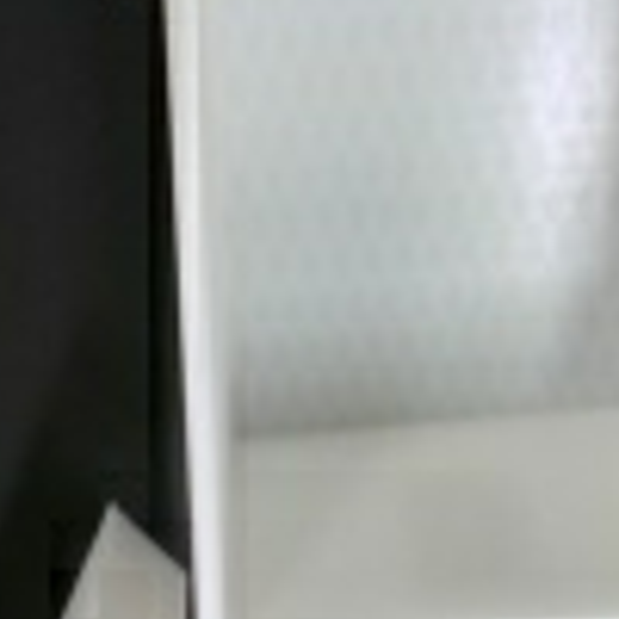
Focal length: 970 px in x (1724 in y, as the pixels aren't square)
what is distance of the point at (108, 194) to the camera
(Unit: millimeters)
200 mm
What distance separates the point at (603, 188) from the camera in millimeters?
204 mm
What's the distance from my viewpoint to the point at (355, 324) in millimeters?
210 mm
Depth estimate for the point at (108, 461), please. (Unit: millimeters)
217 mm
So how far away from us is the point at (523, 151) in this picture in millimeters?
201 mm
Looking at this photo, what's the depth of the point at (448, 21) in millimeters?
193 mm
